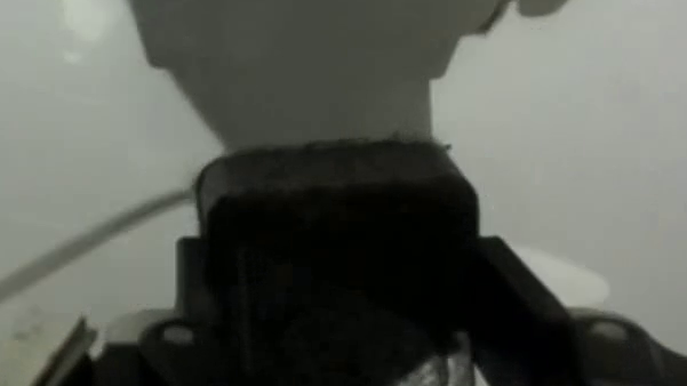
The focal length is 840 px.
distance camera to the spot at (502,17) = 24.8 cm
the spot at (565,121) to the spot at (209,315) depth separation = 13.2 cm
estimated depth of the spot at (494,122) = 25.7 cm
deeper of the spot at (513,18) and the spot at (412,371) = the spot at (513,18)
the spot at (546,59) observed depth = 25.6 cm
